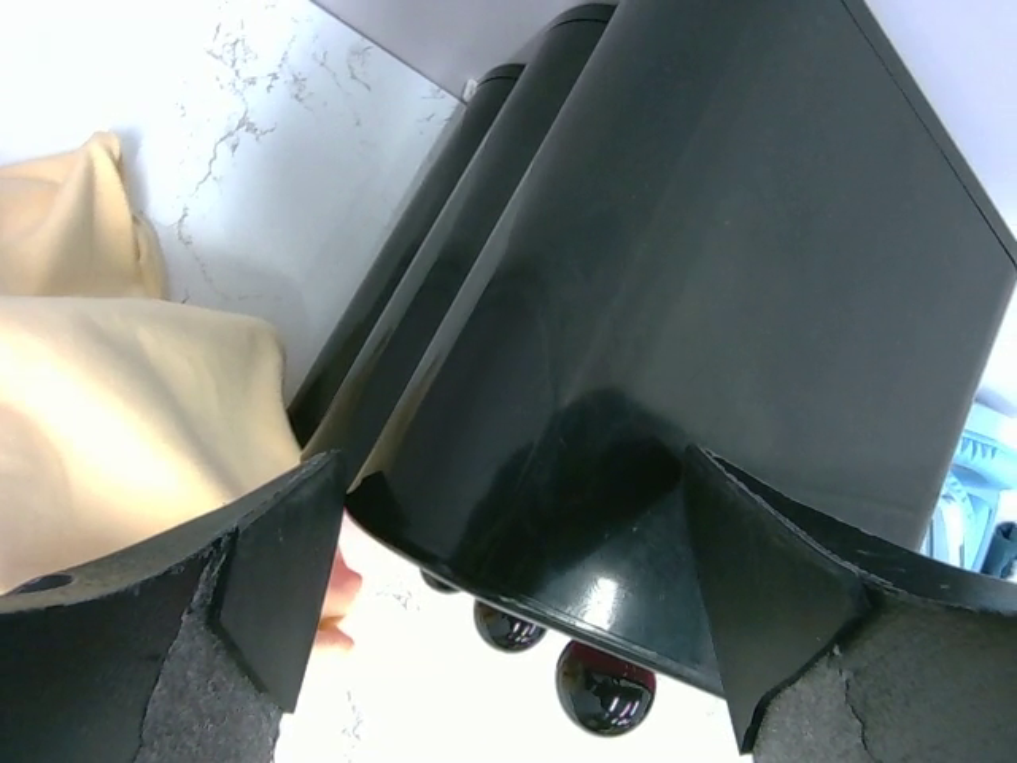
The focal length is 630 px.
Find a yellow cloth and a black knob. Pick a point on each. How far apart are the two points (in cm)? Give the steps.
Yellow cloth: pixel (143, 417), depth ≈ 16.9 cm
Black knob: pixel (606, 692), depth ≈ 18.0 cm
Gap across the image ≈ 15.1 cm
Depth gap = 18.0 - 16.9 = 1.1 cm
Total distance = sqrt(gap across the image^2 + depth gap^2) = sqrt(15.1^2 + 1.1^2) = 15.1 cm
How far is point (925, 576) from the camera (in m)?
0.078
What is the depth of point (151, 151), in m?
0.248
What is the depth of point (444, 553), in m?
0.134
